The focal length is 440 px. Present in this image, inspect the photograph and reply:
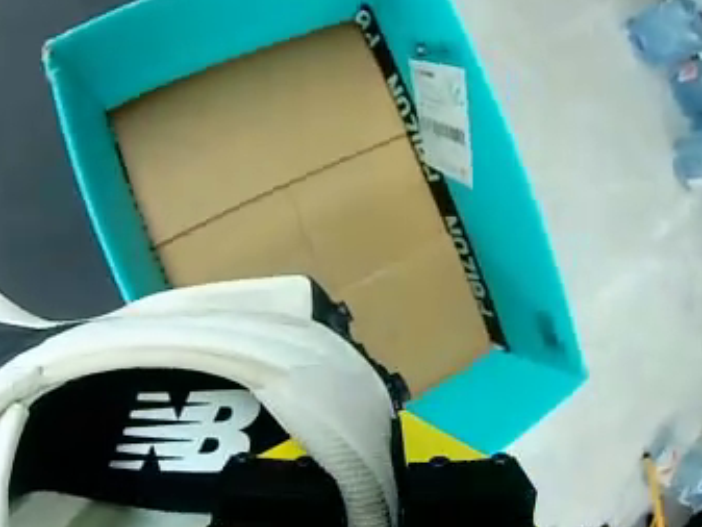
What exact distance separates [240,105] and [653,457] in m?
2.38

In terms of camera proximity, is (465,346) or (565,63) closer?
(465,346)

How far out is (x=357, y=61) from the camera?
42.4 cm

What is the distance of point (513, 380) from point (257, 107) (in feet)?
1.18

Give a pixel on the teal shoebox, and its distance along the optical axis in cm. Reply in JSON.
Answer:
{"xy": [509, 390], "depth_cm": 38.0}

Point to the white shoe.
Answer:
(123, 413)

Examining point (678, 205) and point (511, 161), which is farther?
point (678, 205)

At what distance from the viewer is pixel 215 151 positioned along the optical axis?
390mm

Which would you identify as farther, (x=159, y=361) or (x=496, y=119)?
(x=496, y=119)

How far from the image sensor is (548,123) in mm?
1436

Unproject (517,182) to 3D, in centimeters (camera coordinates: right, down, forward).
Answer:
(12.7, -6.2, 31.8)

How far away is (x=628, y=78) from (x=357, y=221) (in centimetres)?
185.2

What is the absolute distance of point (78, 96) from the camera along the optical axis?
25.9cm

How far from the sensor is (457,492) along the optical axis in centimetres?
7.6

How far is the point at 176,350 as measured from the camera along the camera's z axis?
0.292ft

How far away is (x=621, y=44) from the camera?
1564 millimetres

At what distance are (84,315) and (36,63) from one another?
10.43 inches

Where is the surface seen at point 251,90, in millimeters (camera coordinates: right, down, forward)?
(-98, -166, 397)

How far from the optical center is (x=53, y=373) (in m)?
0.08
